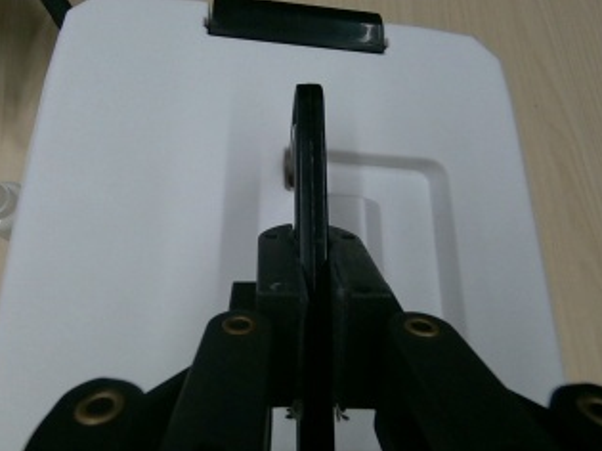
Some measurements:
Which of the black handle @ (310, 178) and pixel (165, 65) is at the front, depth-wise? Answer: the black handle @ (310, 178)
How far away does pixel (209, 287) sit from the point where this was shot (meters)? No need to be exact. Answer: approximately 0.12 m
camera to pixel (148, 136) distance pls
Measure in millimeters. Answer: approximately 148 mm
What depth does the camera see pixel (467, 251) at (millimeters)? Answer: approximately 156 mm
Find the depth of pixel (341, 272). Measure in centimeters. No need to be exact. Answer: approximately 8 cm
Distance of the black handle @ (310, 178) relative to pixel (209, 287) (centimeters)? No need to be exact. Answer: approximately 5 cm
